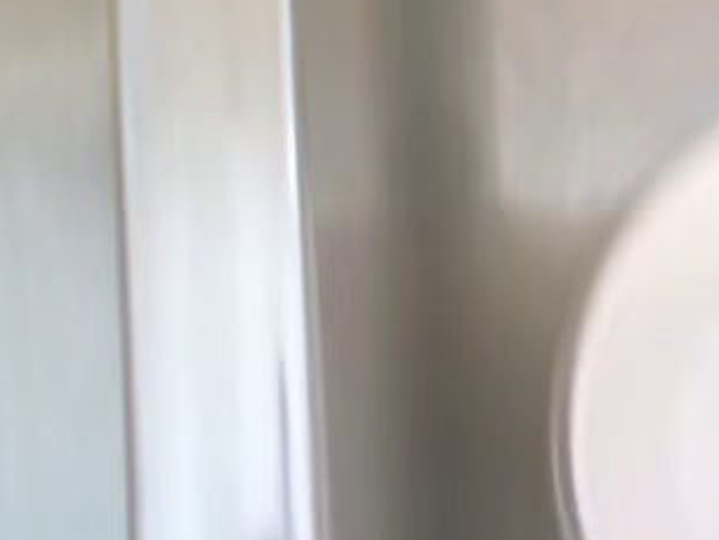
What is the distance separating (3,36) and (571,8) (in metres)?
0.18

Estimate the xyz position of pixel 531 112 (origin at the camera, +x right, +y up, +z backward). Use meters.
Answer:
(0.053, 0.049, -0.434)

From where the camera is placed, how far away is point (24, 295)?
463 mm

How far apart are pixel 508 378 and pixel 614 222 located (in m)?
0.06

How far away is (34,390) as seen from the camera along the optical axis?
462 mm

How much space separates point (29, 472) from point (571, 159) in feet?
0.64

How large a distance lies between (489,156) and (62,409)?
15.5 cm

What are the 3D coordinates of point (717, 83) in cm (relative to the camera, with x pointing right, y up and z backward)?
(11.1, 5.8, -42.9)

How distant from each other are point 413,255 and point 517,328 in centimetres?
4.1

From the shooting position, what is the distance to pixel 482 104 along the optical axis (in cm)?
43.5

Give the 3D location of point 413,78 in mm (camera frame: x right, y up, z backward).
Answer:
(16, 58, -428)

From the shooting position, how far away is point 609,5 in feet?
1.41

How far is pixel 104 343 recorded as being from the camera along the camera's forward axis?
1.510ft

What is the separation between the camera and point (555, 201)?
0.43 meters

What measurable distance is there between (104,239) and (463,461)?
13.3 cm

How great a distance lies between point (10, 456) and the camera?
462mm

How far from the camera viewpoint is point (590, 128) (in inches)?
17.03

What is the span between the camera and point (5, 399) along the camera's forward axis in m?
0.46
